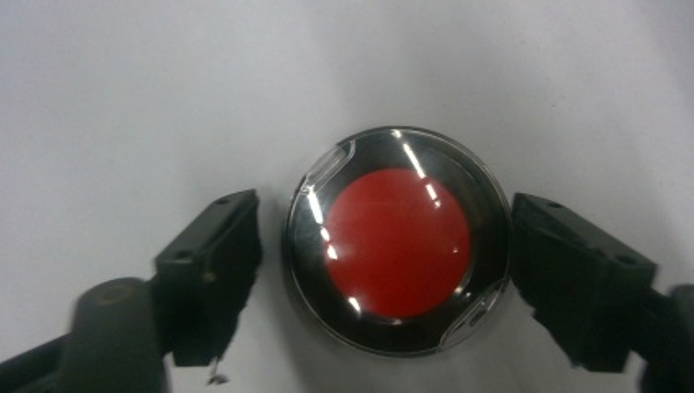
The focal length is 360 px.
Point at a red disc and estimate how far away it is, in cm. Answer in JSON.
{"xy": [396, 233], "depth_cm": 9.7}
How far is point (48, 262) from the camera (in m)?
0.103
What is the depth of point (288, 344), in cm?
10.2
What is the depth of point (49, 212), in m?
0.104
